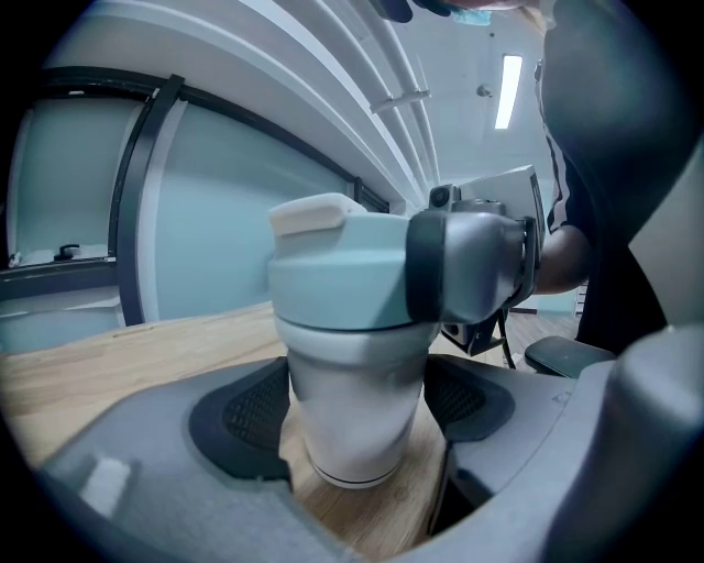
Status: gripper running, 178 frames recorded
At what distance from the camera does the travel cup at (355,363) appear, in cm? Leave out the unit. -> 5.2
Please report the distance between the lens and the surface at (474,157). Report lengths in cm. Leave out the unit. -> 227.9
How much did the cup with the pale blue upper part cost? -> Can't tell from the photo.
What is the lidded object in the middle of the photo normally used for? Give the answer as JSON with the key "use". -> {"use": "holding and carrying drinks"}
Compute the depth of the surface at (365,390) in camera coordinates. Report lengths in cm. Leave out the unit. -> 5.6
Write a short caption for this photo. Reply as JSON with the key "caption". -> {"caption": "A white and pale blue cup between gripper jaws above a wooden surface"}
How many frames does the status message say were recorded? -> 178 frames
